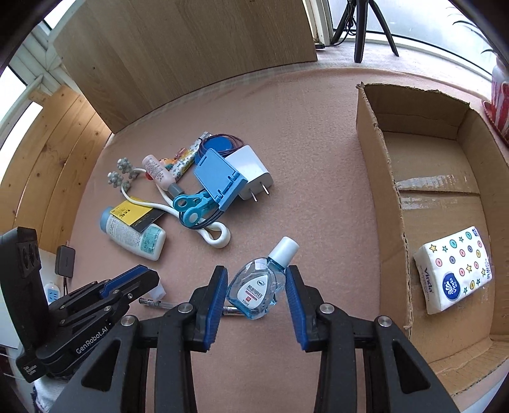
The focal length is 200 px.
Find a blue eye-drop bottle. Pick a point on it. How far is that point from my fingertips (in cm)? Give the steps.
Where the fingertips would meet: at (256, 273), depth ≈ 12.9 cm
Blue eye-drop bottle: at (255, 288), depth ≈ 10.7 cm
Ahead = object depth − fingertip depth = 10.7 − 12.9 = -2.2 cm
Right of the fingertips ≈ -0.1 cm
Down from the fingertips ≈ 0.3 cm
Total distance = √(ahead² + right² + down²) = √((-2.2)² + (-0.1)² + 0.3²) = 2.2 cm
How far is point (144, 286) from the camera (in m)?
0.15
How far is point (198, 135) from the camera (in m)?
0.26
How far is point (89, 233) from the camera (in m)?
0.28
